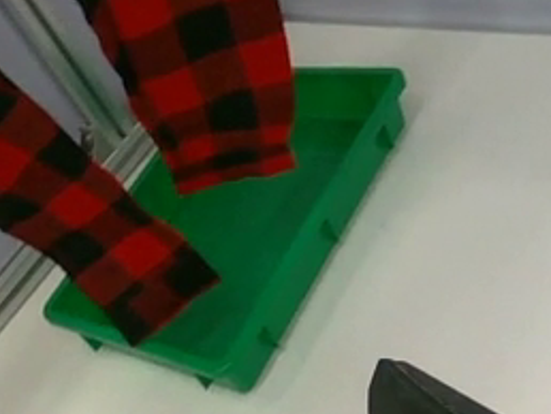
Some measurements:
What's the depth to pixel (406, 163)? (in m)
~0.859m
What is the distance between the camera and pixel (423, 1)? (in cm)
~101.2cm
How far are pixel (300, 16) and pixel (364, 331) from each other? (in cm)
~56.0cm
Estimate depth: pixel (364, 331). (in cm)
~73.5cm
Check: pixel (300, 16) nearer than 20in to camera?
no
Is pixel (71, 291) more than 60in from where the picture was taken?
no
